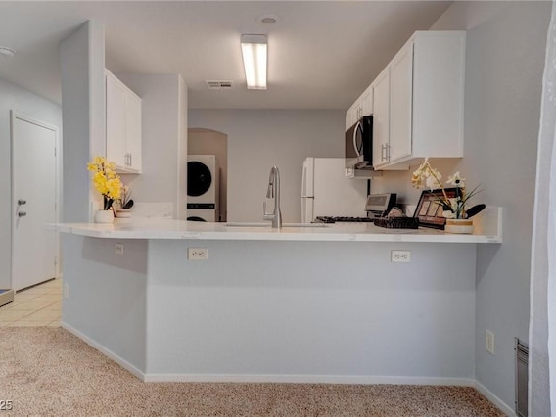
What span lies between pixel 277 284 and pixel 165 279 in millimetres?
667

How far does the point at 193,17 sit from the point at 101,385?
2546mm

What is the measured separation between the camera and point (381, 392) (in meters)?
2.14

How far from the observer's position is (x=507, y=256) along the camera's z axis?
75.4 inches

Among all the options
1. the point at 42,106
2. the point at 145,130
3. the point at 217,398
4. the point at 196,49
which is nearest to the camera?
the point at 217,398

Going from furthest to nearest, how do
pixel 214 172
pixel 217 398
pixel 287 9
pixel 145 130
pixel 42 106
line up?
pixel 214 172
pixel 42 106
pixel 145 130
pixel 287 9
pixel 217 398

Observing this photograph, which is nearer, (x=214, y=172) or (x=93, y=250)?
(x=93, y=250)

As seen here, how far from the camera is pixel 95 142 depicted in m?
2.87

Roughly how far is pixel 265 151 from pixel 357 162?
250 centimetres

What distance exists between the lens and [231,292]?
222 centimetres

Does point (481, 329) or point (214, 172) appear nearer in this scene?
point (481, 329)

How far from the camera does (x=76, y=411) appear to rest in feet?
6.25

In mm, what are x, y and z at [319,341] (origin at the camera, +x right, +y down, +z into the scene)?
(249, 796, 2238)

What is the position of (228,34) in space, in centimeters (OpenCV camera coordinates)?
(-40, -141, 302)

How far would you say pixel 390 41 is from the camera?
3.13m

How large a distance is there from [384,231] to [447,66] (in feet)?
3.65

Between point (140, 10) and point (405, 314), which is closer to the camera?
point (405, 314)

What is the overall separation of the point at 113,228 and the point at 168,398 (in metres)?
1.00

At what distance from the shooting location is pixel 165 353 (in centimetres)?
223

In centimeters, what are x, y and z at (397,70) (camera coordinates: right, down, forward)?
(83, -95, 259)

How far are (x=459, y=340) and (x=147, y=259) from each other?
191 centimetres

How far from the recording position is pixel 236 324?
7.32 ft

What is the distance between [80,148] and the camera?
289 centimetres
